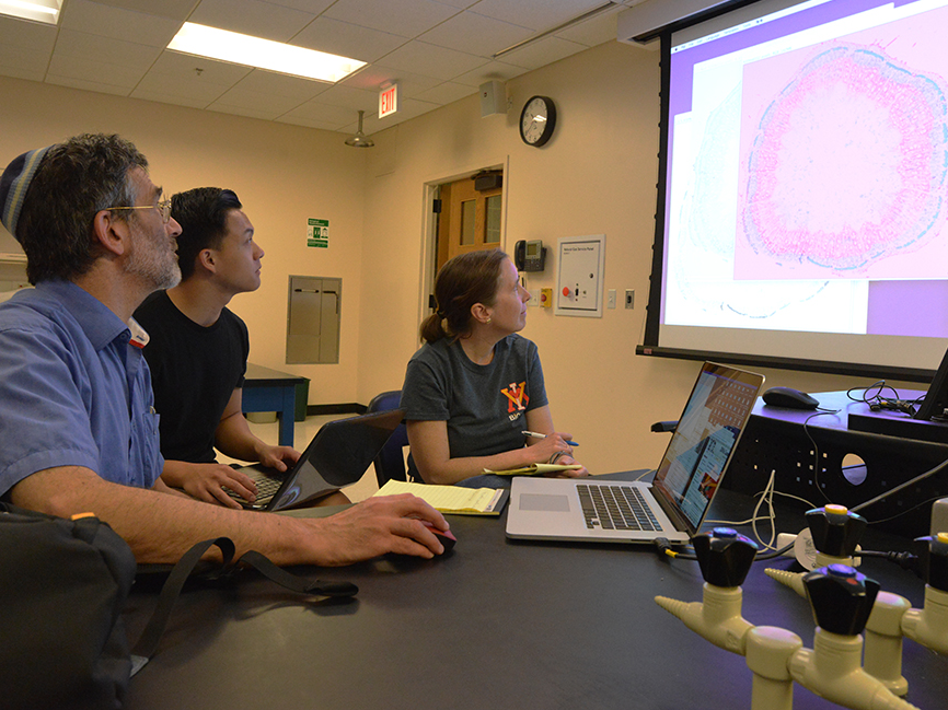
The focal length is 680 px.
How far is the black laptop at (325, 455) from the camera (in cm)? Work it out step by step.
Edge pixels: (234, 499), (404, 413)
Actual size ≈ 34.4 cm
Apparent size = sqrt((404 - 234)^2 + (499 - 413)^2) = 191 px
Depth = focal length * actual size / apparent size = 680 * 34.4 / 191 = 122.5 cm
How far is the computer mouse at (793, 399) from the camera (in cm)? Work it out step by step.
Edge pixels: (762, 395), (819, 402)
Actual size ≈ 12.6 cm
Apparent size = sqrt((819 - 762)^2 + (402 - 395)^2) = 57 px
Depth = focal length * actual size / apparent size = 680 * 12.6 / 57 = 150.3 cm
